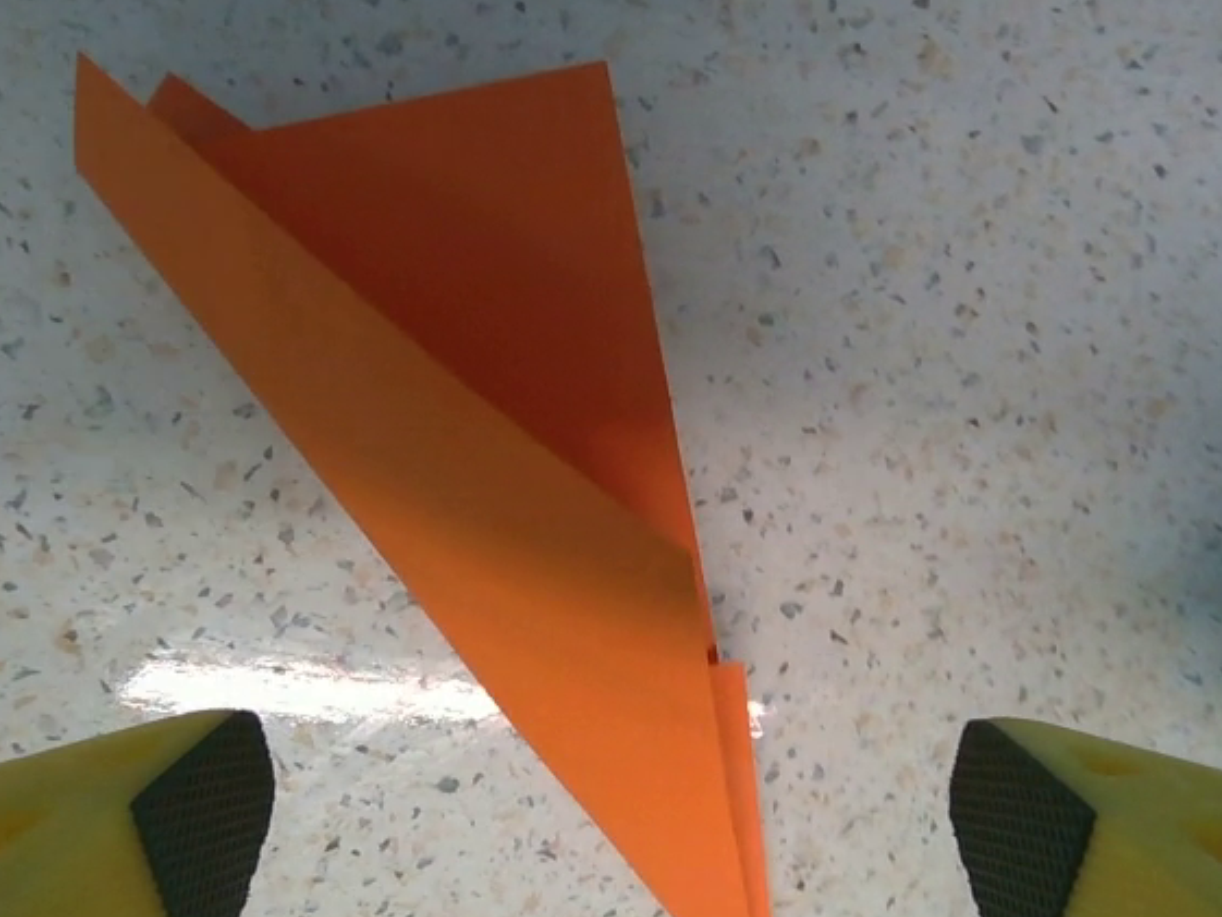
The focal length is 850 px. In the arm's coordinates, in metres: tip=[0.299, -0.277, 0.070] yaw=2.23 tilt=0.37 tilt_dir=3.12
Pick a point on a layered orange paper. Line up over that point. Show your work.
Layered orange paper: pixel (417, 275)
Spot straight below the gripper: (534, 576)
Offset right in the image: about -0.018 m
Offset up in the image: about 0.052 m
Image right, in the arm's axes = (cos(yaw), sin(yaw)) = (cos(2.23), sin(2.23)) = (-0.612, 0.790)
Image up, in the arm's axes = (-sin(yaw), cos(yaw)) = (-0.790, -0.612)
Move = offset right * image right + offset up * image up = -0.018 * (-0.612, 0.790) + 0.052 * (-0.790, -0.612) = (-0.030, -0.046) m
New position = tip + move = (0.299, -0.277) + (-0.030, -0.046) = (0.269, -0.323) m
Length of the move = sqrt((-0.030)^2 + (-0.046)^2) = 0.055 m
Lined up before the move (within 0.02 m)? 0.055 >= 0.02, so no
